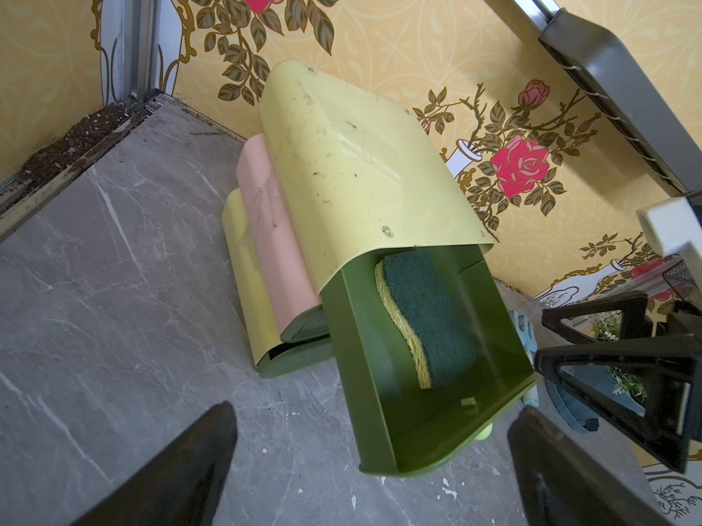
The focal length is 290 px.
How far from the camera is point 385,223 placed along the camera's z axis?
0.203 m

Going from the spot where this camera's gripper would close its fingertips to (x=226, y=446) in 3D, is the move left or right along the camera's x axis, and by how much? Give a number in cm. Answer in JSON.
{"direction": "left", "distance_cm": 4.4}

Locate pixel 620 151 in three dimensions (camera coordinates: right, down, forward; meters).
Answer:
(0.517, -0.200, 0.527)

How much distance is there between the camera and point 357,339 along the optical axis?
0.606ft

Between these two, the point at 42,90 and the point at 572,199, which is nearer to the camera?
the point at 42,90

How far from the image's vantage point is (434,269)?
11.68 inches

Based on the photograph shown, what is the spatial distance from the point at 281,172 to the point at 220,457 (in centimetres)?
20.6

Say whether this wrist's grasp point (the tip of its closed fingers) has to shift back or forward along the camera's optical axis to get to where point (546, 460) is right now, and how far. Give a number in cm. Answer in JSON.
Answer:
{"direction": "back", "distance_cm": 2.1}

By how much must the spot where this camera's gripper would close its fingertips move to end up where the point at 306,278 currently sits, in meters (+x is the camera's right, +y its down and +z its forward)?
(-0.041, -0.036, 0.147)

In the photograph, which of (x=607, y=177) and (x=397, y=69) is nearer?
(x=397, y=69)

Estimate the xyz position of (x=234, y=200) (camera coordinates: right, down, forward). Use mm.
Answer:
(-137, -70, 356)

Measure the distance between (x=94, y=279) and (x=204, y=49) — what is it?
0.366 meters

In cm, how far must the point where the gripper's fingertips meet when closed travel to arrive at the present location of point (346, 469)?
28.0

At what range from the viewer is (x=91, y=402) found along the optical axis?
0.843 feet

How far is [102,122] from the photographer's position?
44.6 cm

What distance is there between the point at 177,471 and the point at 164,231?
35.6 centimetres

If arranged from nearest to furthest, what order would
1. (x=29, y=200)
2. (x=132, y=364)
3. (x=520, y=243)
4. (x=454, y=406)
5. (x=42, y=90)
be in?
(x=454, y=406) → (x=132, y=364) → (x=29, y=200) → (x=42, y=90) → (x=520, y=243)

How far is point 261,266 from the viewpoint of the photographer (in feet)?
0.993

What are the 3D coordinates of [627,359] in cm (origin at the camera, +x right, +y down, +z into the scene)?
(18.3, 6.0, 18.5)

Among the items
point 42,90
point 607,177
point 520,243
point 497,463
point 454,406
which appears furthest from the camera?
point 520,243

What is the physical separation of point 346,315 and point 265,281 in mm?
135

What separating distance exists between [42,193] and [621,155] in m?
0.883

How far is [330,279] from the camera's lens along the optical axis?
0.205m

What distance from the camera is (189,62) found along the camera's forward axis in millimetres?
479

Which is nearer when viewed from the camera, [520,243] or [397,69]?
[397,69]

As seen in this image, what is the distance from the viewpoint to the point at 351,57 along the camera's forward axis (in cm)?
45.5

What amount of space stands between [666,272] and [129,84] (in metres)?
1.184
